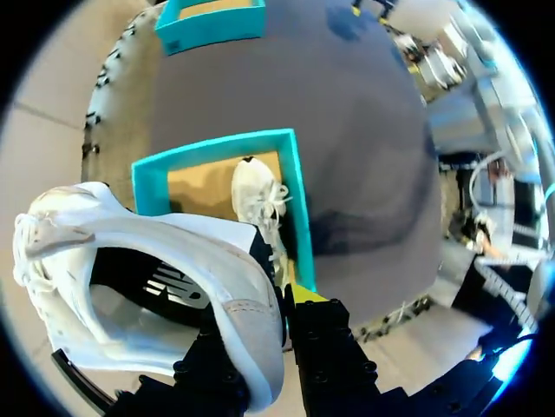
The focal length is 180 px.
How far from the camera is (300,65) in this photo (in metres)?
0.405

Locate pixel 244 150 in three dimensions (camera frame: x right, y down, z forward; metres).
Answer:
(-0.065, -0.128, 0.359)

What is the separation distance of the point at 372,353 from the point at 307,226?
1780 mm

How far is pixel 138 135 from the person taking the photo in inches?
14.46

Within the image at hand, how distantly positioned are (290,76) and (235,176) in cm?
33.0

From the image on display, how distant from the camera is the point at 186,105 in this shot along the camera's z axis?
379 millimetres

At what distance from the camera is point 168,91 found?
14.35 inches

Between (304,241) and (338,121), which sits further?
(338,121)

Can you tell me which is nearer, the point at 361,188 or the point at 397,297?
the point at 361,188

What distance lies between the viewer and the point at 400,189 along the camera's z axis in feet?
1.582

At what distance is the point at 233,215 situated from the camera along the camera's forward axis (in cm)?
41.9

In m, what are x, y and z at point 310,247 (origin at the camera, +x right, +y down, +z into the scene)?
(0.058, 0.058, 0.306)

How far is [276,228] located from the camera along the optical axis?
34.2 centimetres

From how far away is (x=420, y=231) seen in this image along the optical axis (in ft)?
1.684

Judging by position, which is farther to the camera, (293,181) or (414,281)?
(414,281)

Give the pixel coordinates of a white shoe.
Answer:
[146, 261]

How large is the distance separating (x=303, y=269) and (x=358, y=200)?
0.823ft

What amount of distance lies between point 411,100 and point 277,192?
67.1 cm
